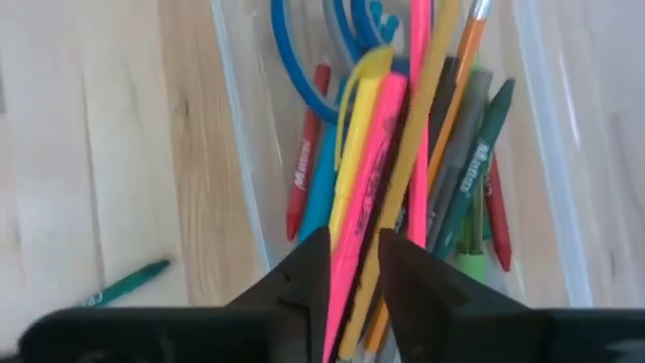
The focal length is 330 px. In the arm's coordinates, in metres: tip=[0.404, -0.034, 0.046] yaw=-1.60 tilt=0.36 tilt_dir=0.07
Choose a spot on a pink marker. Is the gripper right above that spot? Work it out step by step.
Pink marker: at (366, 192)
Spot straight below the gripper: (352, 229)
Error right in the picture ≈ 0.006 m
Error up in the picture ≈ 0.015 m
Picture right, in the arm's axes = (cos(yaw), sin(yaw)) = (cos(-1.60), sin(-1.60)) = (-0.029, -1.000)
Picture up, in the arm's axes = (-sin(yaw), cos(yaw)) = (1.000, -0.029)
Move = error right × picture right + error up × picture up = 0.006 × (-0.029, -1.000) + 0.015 × (1.000, -0.029) = (0.015, -0.006) m
Goal = tip + move = (0.404, -0.034) + (0.015, -0.006) = (0.419, -0.040) m
Distance to move = √(0.015² + (-0.006)²) = 0.016 m
Lined up (within 0.02 m)? 0.016 < 0.02, so yes
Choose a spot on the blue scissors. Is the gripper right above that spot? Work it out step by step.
Blue scissors: at (337, 38)
Spot straight below the gripper: (352, 229)
Error right in the picture ≈ -0.006 m
Error up in the picture ≈ 0.084 m
Picture right, in the arm's axes = (cos(yaw), sin(yaw)) = (cos(-1.60), sin(-1.60)) = (-0.029, -1.000)
Picture up, in the arm's axes = (-sin(yaw), cos(yaw)) = (1.000, -0.029)
Move = error right × picture right + error up × picture up = -0.006 × (-0.029, -1.000) + 0.084 × (1.000, -0.029) = (0.084, 0.004) m
Goal = tip + move = (0.404, -0.034) + (0.084, 0.004) = (0.488, -0.030) m
Distance to move = √(0.084² + 0.004²) = 0.084 m
Lined up (within 0.02 m)? 0.084 ≥ 0.02, so no
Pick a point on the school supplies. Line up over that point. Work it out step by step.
School supplies: at (433, 151)
Spot straight below the gripper: (352, 229)
Error right in the picture ≈ 0.033 m
Error up in the picture ≈ 0.032 m
Picture right, in the arm's axes = (cos(yaw), sin(yaw)) = (cos(-1.60), sin(-1.60)) = (-0.029, -1.000)
Picture up, in the arm's axes = (-sin(yaw), cos(yaw)) = (1.000, -0.029)
Move = error right × picture right + error up × picture up = 0.033 × (-0.029, -1.000) + 0.032 × (1.000, -0.029) = (0.031, -0.034) m
Goal = tip + move = (0.404, -0.034) + (0.031, -0.034) = (0.435, -0.068) m
Distance to move = √(0.031² + (-0.034)²) = 0.046 m
Lined up before the move (within 0.02 m)? 0.046 ≥ 0.02, so no
